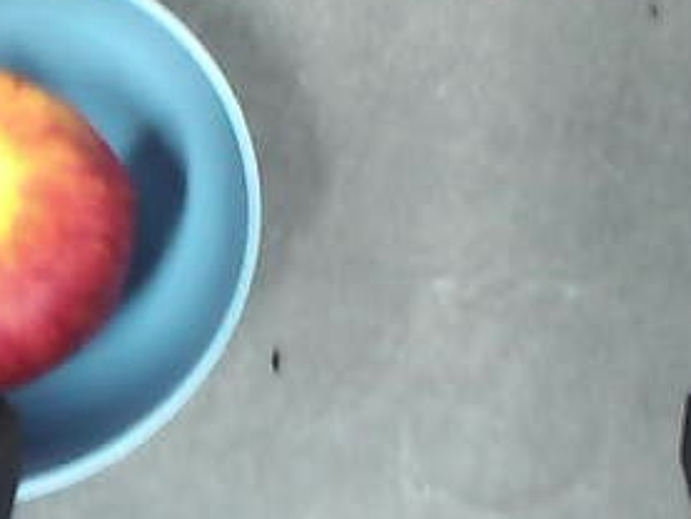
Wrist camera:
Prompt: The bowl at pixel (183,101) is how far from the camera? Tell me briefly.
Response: About 26.8 centimeters from the camera.

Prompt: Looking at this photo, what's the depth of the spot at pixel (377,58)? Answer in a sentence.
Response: Its depth is about 31.3 centimeters.

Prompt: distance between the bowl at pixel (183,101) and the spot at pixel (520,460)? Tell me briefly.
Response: Looks like 12.9 centimeters.

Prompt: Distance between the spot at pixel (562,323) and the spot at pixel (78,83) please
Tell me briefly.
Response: Around 14.5 centimeters.

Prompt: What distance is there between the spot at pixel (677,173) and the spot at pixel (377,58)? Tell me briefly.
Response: About 9.2 centimeters.

